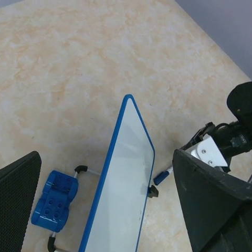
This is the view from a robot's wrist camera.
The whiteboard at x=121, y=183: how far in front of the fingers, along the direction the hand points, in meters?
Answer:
0.059
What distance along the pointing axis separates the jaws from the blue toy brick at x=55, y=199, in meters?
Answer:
0.069
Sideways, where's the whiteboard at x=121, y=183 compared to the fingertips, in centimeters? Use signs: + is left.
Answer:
-2.0
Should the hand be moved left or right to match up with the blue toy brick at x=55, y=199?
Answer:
left
